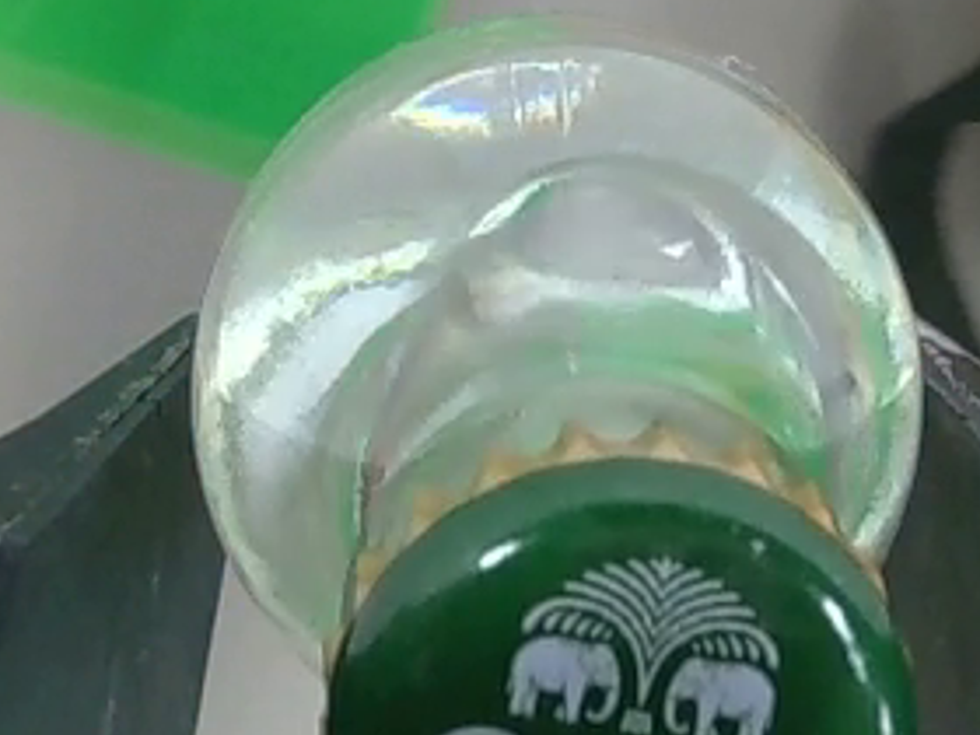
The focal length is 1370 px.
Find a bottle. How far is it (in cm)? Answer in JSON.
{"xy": [561, 358], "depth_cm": 9.2}
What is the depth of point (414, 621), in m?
0.07
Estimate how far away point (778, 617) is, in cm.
7.0
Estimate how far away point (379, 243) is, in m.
0.11
